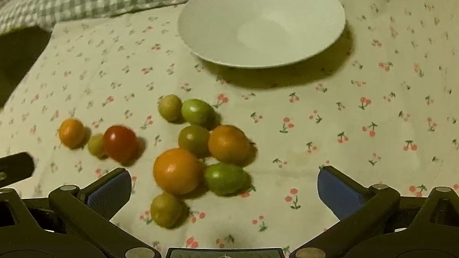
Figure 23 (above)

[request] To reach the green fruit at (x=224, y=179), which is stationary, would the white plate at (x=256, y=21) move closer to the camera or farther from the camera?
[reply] Closer.
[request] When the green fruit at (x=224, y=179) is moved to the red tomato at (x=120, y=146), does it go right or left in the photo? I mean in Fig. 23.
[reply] Left.
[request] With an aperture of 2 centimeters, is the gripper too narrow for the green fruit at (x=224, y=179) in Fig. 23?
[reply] Yes.
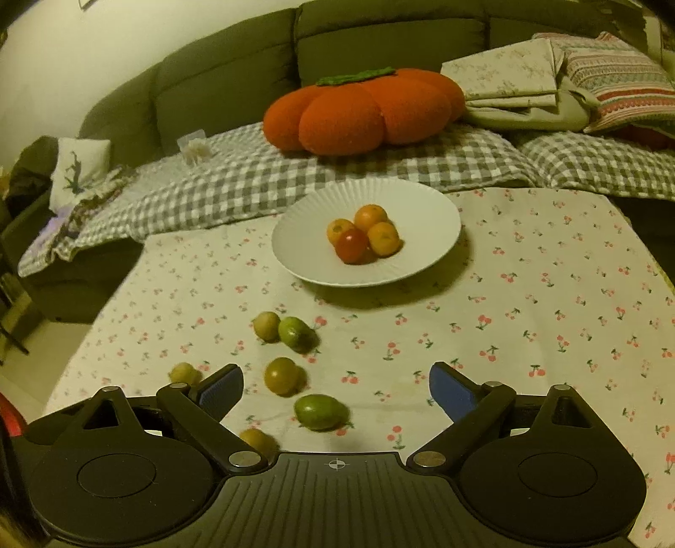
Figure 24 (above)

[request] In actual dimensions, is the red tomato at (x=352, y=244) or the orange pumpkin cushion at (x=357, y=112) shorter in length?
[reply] The red tomato.
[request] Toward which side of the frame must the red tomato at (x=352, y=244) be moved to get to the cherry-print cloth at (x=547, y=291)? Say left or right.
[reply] Right.
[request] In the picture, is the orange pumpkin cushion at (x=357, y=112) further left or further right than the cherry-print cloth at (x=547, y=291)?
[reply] Left.
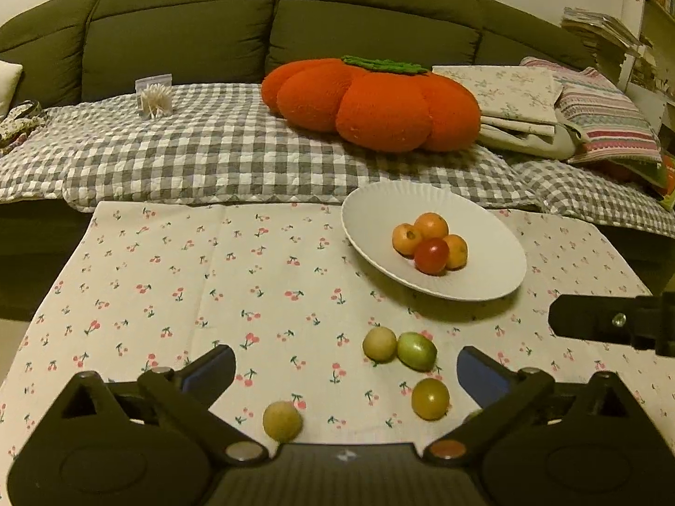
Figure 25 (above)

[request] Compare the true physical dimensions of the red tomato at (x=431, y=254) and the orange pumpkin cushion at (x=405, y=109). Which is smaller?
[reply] The red tomato.
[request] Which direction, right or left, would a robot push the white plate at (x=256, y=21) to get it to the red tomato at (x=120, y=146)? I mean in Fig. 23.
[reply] Left.
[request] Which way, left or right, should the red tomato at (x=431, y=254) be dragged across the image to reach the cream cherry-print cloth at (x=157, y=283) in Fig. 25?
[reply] Left.
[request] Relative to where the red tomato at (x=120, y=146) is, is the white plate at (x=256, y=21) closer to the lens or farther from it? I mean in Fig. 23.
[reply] Farther.
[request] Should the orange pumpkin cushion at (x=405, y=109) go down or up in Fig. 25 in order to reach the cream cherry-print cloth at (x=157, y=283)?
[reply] Down.
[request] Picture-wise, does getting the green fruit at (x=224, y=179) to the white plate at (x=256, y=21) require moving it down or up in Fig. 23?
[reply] Up.
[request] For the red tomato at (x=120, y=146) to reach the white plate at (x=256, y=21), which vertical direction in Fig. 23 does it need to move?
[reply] Up.
